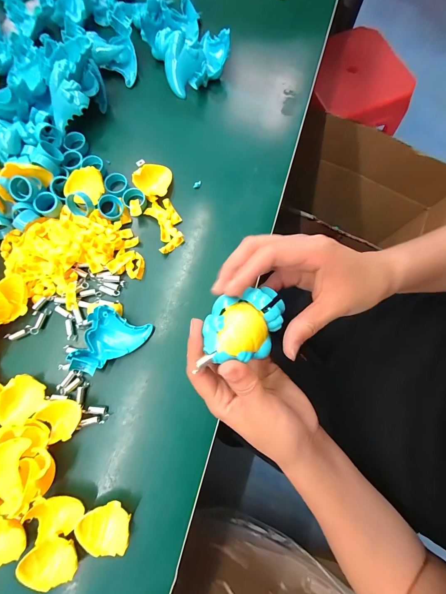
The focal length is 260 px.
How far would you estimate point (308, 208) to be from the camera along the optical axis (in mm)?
882

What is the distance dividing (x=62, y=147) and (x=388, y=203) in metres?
0.793

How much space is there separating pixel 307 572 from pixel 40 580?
24.69 inches

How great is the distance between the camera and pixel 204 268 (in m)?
0.278

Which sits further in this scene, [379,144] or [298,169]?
[298,169]

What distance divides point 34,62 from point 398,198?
80.9 cm

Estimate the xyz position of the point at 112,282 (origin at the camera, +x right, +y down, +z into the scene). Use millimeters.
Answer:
(-118, -15, 269)

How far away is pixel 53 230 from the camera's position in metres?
0.263

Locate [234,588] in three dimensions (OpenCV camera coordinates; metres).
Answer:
(0.022, 0.590, 0.512)

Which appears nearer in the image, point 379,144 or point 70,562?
point 70,562

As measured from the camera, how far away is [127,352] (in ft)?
0.829

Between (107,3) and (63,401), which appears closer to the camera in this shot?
(63,401)

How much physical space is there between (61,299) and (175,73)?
30.9 cm

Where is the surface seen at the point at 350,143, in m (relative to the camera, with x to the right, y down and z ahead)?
(0.312, -0.377, 0.647)

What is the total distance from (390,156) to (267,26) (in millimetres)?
404

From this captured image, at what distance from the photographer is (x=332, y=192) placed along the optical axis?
0.801 m

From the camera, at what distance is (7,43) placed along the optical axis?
321mm

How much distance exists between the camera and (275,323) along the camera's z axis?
0.189m

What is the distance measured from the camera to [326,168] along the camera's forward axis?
0.739 meters

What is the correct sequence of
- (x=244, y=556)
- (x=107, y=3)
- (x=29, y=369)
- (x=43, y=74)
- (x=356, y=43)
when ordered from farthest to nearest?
(x=356, y=43)
(x=244, y=556)
(x=107, y=3)
(x=43, y=74)
(x=29, y=369)

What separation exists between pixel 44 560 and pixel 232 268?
291mm

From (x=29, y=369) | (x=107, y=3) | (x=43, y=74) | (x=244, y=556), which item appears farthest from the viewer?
(x=244, y=556)

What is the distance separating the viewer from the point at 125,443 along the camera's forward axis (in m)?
0.240
